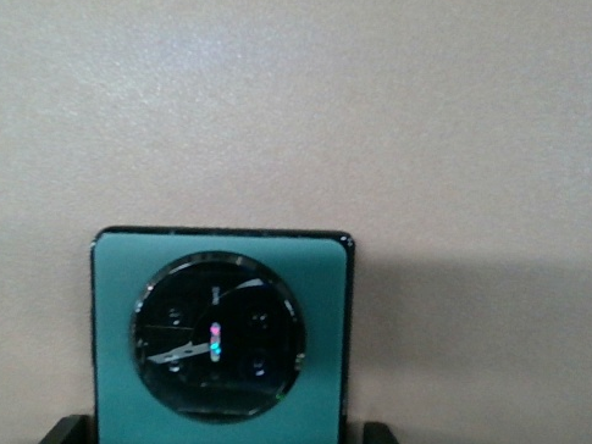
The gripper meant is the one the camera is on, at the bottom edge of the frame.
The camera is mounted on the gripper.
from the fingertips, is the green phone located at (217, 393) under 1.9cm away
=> no
